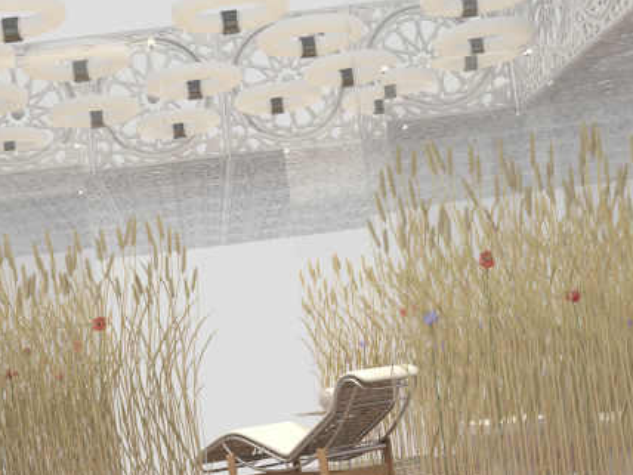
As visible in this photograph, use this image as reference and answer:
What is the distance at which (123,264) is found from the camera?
6.51m

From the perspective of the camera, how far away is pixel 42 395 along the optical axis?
6.41 m

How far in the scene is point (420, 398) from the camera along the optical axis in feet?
17.4

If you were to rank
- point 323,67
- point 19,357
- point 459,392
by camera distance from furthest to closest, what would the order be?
point 323,67, point 19,357, point 459,392

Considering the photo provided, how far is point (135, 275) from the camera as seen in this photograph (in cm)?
651

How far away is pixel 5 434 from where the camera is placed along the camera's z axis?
6.37m

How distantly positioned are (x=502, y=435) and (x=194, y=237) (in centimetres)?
1247

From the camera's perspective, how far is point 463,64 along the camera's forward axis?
5470 millimetres

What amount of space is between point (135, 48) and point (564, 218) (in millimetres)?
2425

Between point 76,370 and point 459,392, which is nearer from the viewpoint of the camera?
point 459,392

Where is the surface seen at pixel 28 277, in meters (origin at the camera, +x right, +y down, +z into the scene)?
(-1.43, 0.20, 6.47)

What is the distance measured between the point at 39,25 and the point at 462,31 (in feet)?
10.2

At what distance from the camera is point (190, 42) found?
11820 mm

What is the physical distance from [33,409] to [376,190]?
219cm

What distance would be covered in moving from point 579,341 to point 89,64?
9.29 ft

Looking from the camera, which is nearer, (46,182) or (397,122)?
(397,122)

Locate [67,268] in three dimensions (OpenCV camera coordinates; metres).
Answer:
(-1.24, 0.15, 6.49)

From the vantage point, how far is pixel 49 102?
6.57 metres

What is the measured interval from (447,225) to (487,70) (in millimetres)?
658

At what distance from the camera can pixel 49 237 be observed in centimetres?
650

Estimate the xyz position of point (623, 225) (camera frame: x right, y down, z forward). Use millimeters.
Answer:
(1245, -43, 5453)

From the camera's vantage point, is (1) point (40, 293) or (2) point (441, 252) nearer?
(2) point (441, 252)

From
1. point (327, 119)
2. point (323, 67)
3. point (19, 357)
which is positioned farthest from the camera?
point (327, 119)
